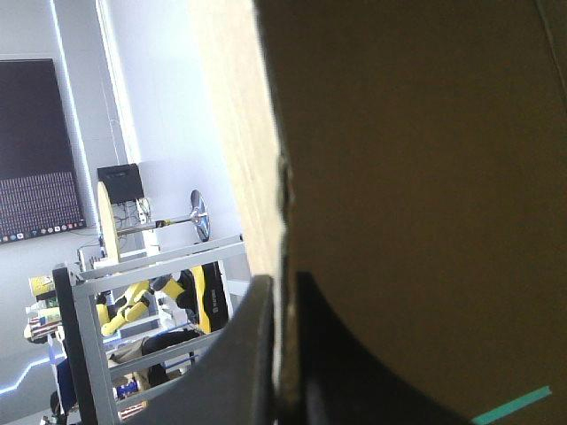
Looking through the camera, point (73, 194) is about 456.0 centimeters away.
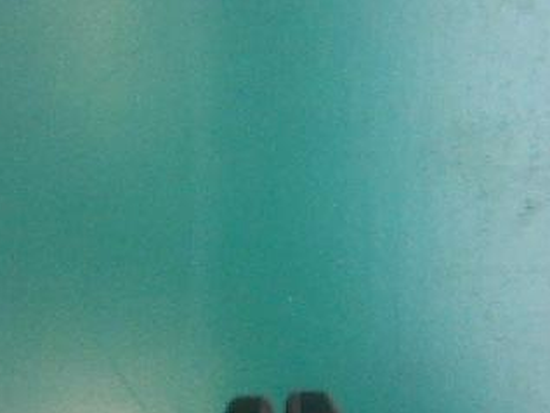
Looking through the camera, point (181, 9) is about 34.9 centimeters away.
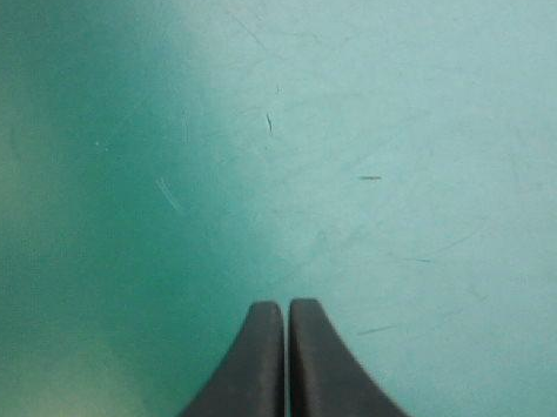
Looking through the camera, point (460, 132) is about 24.5 centimeters away.
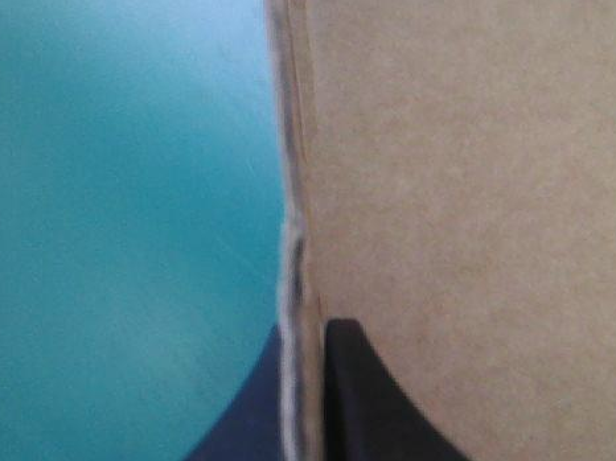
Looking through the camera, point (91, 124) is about 36.7 centimeters away.
